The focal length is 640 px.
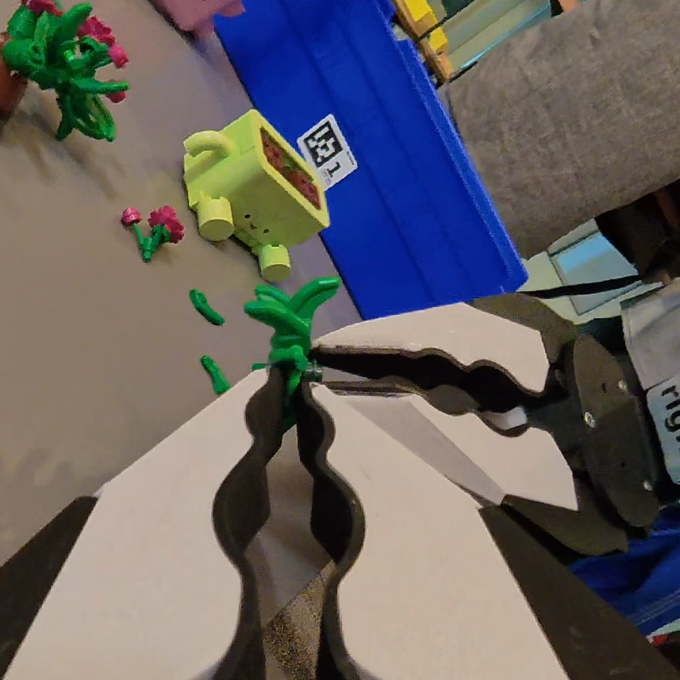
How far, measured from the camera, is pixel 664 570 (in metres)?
1.611

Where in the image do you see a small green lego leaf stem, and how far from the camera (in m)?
[287, 332], 0.150 m

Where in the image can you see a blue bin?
[366, 109]

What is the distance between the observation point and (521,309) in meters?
0.228

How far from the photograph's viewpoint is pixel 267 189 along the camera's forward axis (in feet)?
1.011

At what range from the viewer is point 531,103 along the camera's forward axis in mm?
1174

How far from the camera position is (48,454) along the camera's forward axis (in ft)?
0.528

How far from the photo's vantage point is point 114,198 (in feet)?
0.836

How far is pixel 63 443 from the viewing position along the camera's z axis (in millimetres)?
168
